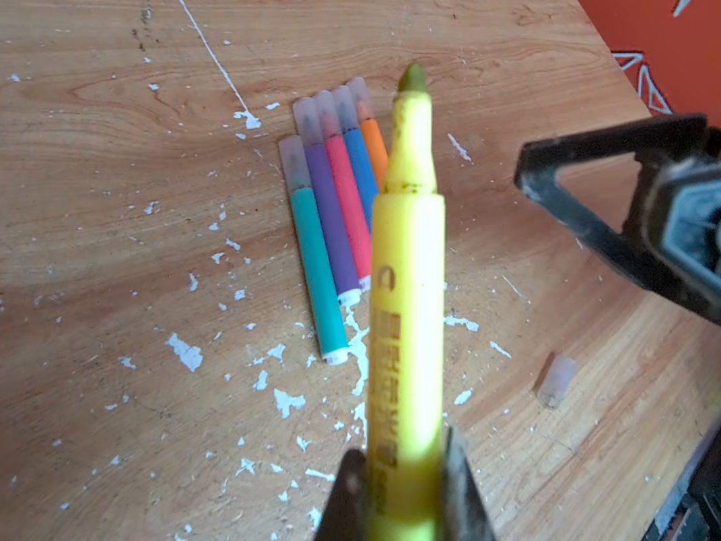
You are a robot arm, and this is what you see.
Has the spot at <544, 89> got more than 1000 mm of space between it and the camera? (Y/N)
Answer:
N.
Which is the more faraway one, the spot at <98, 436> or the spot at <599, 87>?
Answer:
spot at <599, 87>
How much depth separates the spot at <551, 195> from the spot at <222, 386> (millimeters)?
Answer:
82
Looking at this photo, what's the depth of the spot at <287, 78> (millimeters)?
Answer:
316
